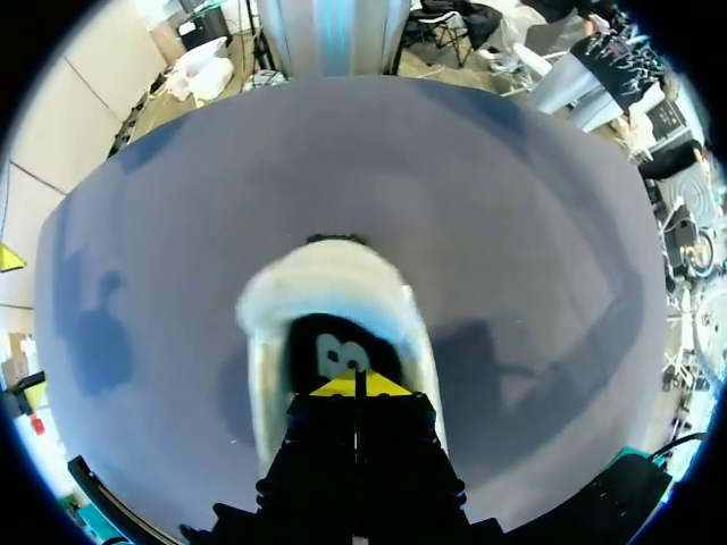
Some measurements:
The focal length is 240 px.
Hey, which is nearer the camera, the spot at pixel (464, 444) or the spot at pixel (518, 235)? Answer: spot at pixel (464, 444)
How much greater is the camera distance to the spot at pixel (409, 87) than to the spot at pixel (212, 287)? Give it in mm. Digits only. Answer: 36
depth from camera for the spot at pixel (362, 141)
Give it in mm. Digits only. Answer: 188
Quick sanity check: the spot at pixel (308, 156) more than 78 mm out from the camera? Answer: Yes
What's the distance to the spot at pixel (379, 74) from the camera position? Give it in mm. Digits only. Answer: 482
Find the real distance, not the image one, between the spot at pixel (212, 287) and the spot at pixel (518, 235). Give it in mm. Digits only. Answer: 267
